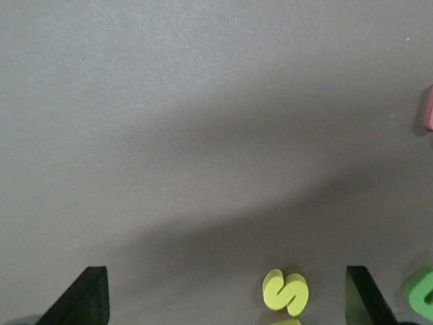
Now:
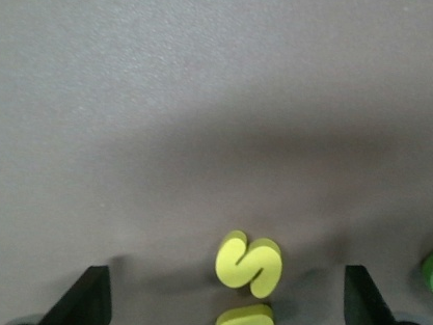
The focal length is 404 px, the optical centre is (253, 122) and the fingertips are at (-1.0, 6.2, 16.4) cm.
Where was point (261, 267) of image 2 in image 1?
[294, 294]
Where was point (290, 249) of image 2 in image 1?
[313, 279]
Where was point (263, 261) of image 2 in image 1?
[295, 290]
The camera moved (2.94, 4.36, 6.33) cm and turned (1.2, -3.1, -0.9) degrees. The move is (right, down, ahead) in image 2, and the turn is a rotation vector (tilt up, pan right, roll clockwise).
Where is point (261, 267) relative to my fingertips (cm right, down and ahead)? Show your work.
In image 1: (294, 294)
Lens distortion: small
With the camera's turn undone = (294, 294) rotated by (-1.2, 3.1, 0.9) degrees = (314, 306)
Parallax in x = 314 - 261 = 53 px
Pixels from centre = 314 - 253 = 61 px
Depth = (focal length * move right - pixels from centre * move ahead) / parallax = (404 * 2.94 - 61 * 6.33) / 53 = (1187.76 - 386.13) / 53 = 801.63 / 53 = 15.1 cm
Right of the camera = (x - centre x) * depth / focal length = (261 - 253) * 15.1 / 404 = 0.3 cm
Down from the camera = (y - centre y) * depth / focal length = (267 - 122) * 15.1 / 404 = 5.4 cm
Offset = (right, down, depth) - fingertips = (0.3, 5.4, 15.1) - (-1.0, 6.2, 16.4) = (1.3, -0.8, -1.3) cm
Between the fingers? yes
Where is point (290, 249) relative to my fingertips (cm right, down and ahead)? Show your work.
In image 1: (313, 279)
Lens distortion: small
With the camera's turn undone = (313, 279) rotated by (-1.2, 3.1, 0.9) degrees = (334, 291)
Parallax in x = 334 - 290 = 44 px
Pixels from centre = 334 - 253 = 81 px
Depth = (focal length * move right - pixels from centre * move ahead) / parallax = (404 * 2.94 - 81 * 6.33) / 44 = (1187.76 - 512.73) / 44 = 675.03 / 44 = 15.3 cm
Right of the camera = (x - centre x) * depth / focal length = (290 - 253) * 15.3 / 404 = 1.4 cm
Down from the camera = (y - centre y) * depth / focal length = (249 - 122) * 15.3 / 404 = 4.8 cm
Offset = (right, down, depth) - fingertips = (1.4, 4.8, 15.3) - (-1.0, 6.2, 16.4) = (2.4, -1.4, -1.1) cm
Between the fingers? maybe
